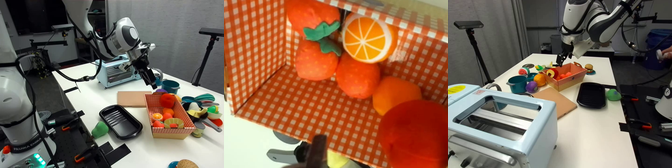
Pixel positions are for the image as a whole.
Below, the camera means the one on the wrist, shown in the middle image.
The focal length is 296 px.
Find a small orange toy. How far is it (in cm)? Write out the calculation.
Location: (397, 92)
Edges: (372, 101), (413, 83)
Apparent size = sqrt((413 - 372)^2 + (101 - 83)^2) = 45 px
Physical size ≈ 5.2 cm
Distance = focal length * physical size / apparent size = 296 * 5.2 / 45 = 34.2 cm
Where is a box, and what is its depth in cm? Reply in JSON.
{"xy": [250, 38], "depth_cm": 31.4}
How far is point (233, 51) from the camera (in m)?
0.301
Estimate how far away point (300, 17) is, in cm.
29.0
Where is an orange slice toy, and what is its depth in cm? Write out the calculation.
Location: (367, 38)
Edges: (341, 31), (393, 49)
Apparent size = sqrt((393 - 341)^2 + (49 - 31)^2) = 55 px
Physical size ≈ 5.6 cm
Distance = focal length * physical size / apparent size = 296 * 5.6 / 55 = 30.1 cm
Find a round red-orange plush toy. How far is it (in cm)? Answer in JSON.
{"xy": [419, 138], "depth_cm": 27.0}
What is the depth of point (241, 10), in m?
0.283
